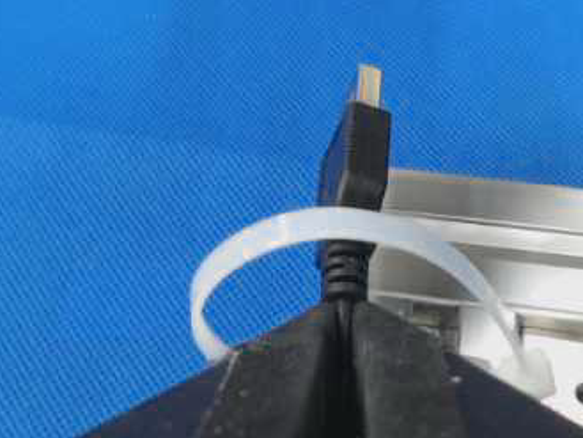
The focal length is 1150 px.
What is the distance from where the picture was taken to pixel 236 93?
242 mm

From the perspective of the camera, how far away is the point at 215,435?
0.103m

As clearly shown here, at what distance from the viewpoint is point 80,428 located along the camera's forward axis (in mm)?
200

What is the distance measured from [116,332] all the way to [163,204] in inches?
1.14

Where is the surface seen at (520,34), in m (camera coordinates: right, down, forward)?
(0.049, -0.040, 0.248)

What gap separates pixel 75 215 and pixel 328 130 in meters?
0.053

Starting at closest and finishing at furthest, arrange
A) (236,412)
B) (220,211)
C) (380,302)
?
(236,412)
(380,302)
(220,211)

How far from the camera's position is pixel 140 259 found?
21.9 cm

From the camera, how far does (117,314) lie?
212 millimetres

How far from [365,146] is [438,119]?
0.294 ft

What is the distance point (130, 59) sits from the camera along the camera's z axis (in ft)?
0.818

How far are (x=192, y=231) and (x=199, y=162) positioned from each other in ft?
0.055

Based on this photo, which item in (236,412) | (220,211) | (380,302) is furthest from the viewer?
(220,211)

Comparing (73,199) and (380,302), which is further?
(73,199)

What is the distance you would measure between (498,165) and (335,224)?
106mm

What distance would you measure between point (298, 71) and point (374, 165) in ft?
0.332

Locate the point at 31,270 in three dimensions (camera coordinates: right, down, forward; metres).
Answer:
(-0.049, 0.010, 0.219)

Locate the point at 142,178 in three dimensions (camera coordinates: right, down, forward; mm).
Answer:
(-29, -8, 230)

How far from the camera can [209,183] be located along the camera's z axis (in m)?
0.228

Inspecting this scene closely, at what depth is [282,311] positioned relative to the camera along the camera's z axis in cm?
21.1

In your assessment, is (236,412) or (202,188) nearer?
(236,412)

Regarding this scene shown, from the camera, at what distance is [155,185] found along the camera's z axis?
9.00 inches
